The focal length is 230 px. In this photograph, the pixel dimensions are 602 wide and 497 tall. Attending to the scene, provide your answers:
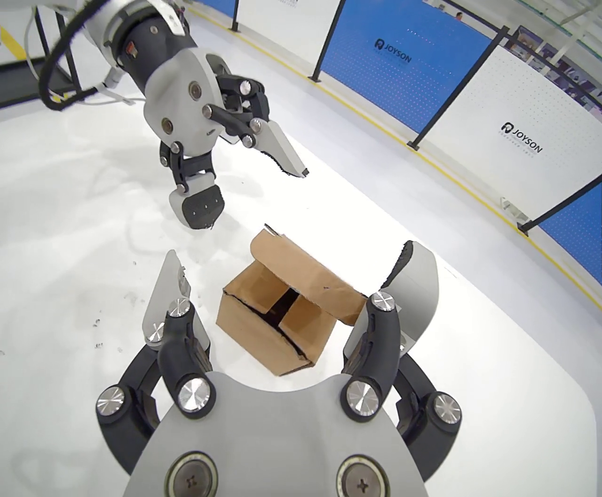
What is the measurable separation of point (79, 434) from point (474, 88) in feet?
8.97

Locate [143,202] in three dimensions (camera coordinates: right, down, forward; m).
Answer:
(-0.184, -0.044, 0.289)

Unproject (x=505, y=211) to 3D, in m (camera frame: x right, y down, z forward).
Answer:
(2.189, -0.260, 2.139)

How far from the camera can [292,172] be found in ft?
0.56

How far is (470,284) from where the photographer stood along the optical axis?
1.236 feet

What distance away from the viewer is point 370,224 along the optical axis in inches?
15.23

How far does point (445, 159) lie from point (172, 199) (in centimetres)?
271.3

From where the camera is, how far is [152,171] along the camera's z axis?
1.055ft

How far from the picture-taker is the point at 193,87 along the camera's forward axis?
15.6 centimetres

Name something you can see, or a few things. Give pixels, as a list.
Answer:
- carton (272, 319)

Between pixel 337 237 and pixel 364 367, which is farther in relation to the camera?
pixel 337 237

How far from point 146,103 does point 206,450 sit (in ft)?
0.70

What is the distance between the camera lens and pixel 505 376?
0.29 meters

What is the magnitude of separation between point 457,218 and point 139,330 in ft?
7.52

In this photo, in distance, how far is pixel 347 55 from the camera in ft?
7.09

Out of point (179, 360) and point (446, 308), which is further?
point (446, 308)

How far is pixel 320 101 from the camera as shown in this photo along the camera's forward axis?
2.29 m

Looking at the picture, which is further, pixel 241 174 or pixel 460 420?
pixel 241 174
